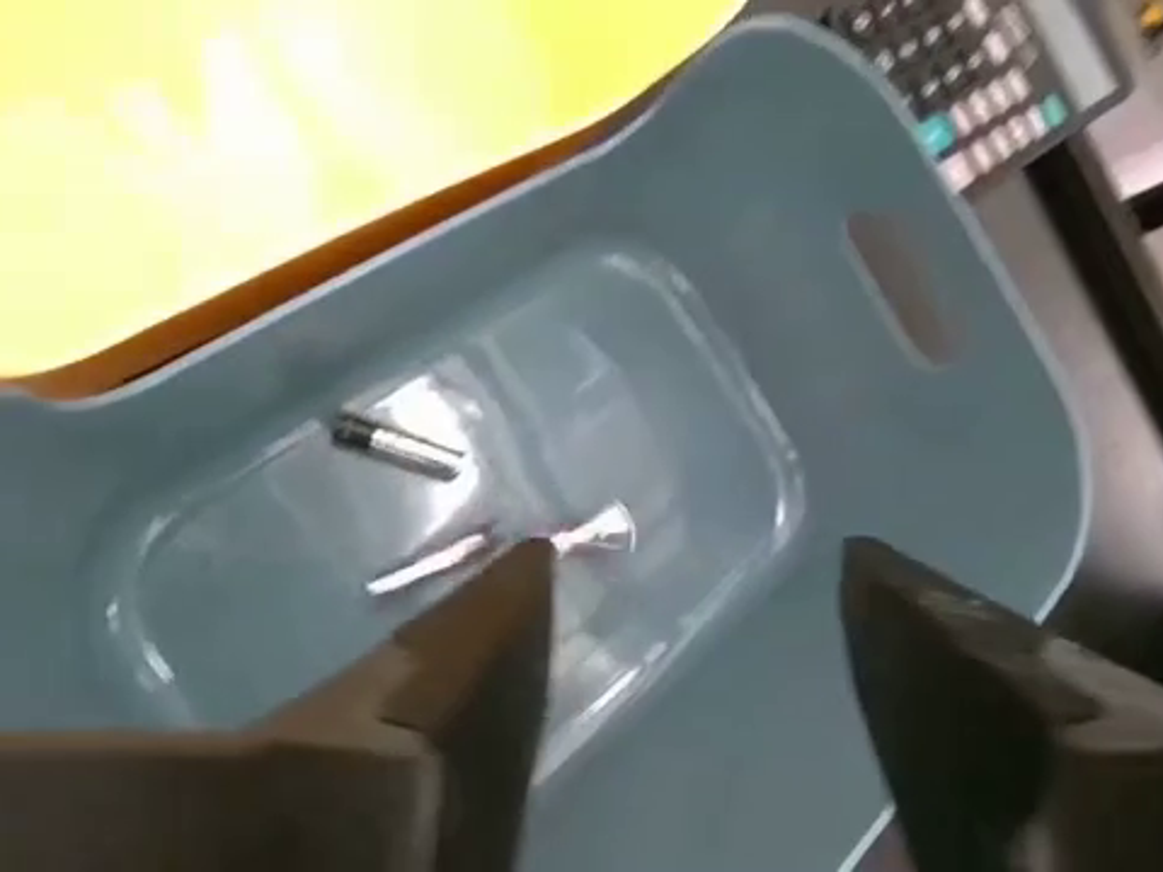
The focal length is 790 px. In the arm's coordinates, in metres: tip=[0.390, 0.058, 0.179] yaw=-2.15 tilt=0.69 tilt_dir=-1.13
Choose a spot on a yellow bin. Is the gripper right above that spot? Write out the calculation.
Yellow bin: at (105, 153)
Going straight down, the gripper lands at: (446, 593)
Error right in the image ~ -0.114 m
Error up in the image ~ 0.133 m
Image right, in the arm's axes = (cos(yaw), sin(yaw)) = (cos(-2.15), sin(-2.15)) = (-0.547, -0.837)
Image up, in the arm's axes = (-sin(yaw), cos(yaw)) = (0.837, -0.547)
Move = error right * image right + error up * image up = -0.114 * (-0.547, -0.837) + 0.133 * (0.837, -0.547) = (0.174, 0.023) m
Goal = tip + move = (0.390, 0.058) + (0.174, 0.023) = (0.564, 0.081) m
Distance to move = sqrt(0.174**2 + 0.023**2) = 0.176 m
Lined up (within 0.02 m)? 0.176 >= 0.02, so no
